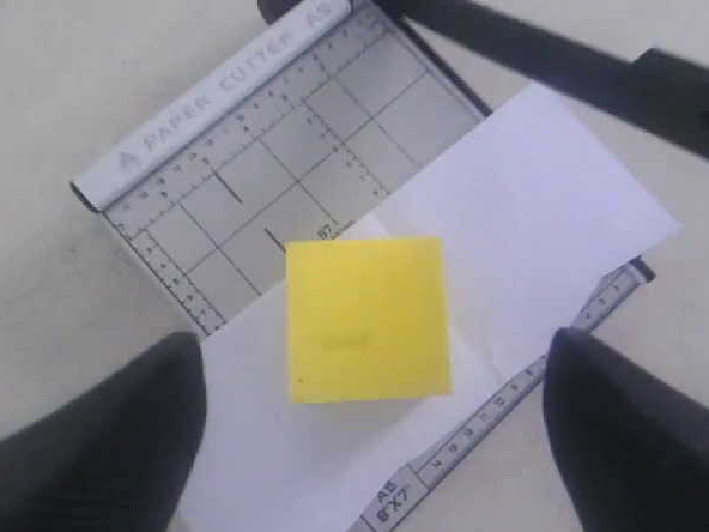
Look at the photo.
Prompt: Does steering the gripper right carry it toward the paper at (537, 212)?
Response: Yes

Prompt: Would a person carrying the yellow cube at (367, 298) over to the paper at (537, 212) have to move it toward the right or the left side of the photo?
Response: right

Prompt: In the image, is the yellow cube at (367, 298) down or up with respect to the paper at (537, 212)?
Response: down

